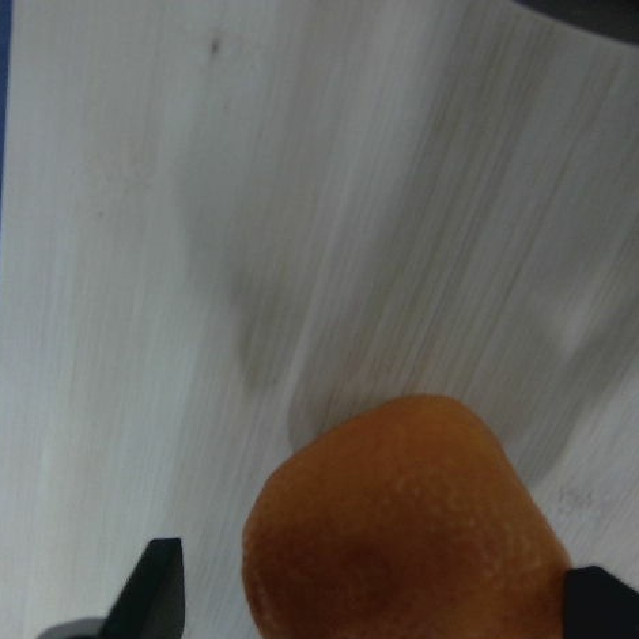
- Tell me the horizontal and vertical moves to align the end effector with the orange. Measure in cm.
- 0.6 centimeters to the right and 1.7 centimeters up
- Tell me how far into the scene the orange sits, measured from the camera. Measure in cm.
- 13.4 centimeters
